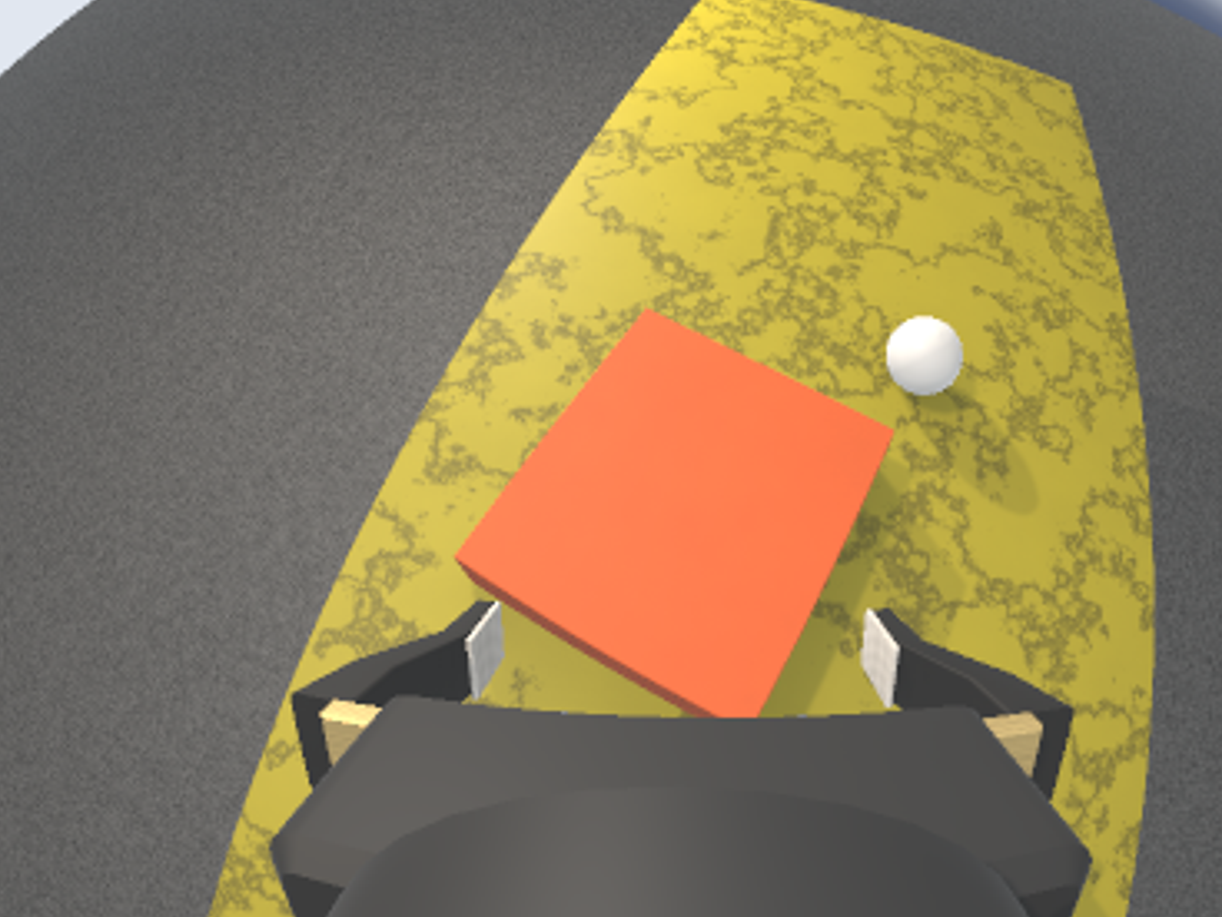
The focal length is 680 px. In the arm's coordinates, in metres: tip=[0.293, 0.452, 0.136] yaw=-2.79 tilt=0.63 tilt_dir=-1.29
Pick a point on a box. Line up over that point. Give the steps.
Box: at (682, 516)
Where the gripper would land if it went straight down: (659, 724)
Gap right in the picture ≈ 0.009 m
Gap up in the picture ≈ 0.111 m
Picture right, in the arm's axes = (cos(yaw), sin(yaw)) = (cos(-2.79), sin(-2.79)) = (-0.939, -0.344)
Picture up, in the arm's axes = (-sin(yaw), cos(yaw)) = (0.344, -0.939)
Move = gap right × picture right + gap up × picture up = 0.009 × (-0.939, -0.344) + 0.111 × (0.344, -0.939) = (0.030, -0.107) m
New position = tip + move = (0.293, 0.452) + (0.030, -0.107) = (0.323, 0.345) m
Distance to move = √(0.030² + (-0.107)²) = 0.111 m
Lined up to begin with (within 0.02 m)? 0.111 ≥ 0.02, so no
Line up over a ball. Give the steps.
Ball: at (924, 357)
Where the gripper would land if it went straight down: (659, 724)
Gap right in the picture ≈ 0.172 m
Gap up in the picture ≈ 0.232 m
Picture right, in the arm's axes = (cos(yaw), sin(yaw)) = (cos(-2.79), sin(-2.79)) = (-0.939, -0.344)
Picture up, in the arm's axes = (-sin(yaw), cos(yaw)) = (0.344, -0.939)
Move = gap right × picture right + gap up × picture up = 0.172 × (-0.939, -0.344) + 0.232 × (0.344, -0.939) = (-0.082, -0.277) m
New position = tip + move = (0.293, 0.452) + (-0.082, -0.277) = (0.211, 0.175) m
Distance to move = √((-0.082)² + (-0.277)²) = 0.289 m
Lined up to begin with (within 0.02 m)? 0.289 ≥ 0.02, so no
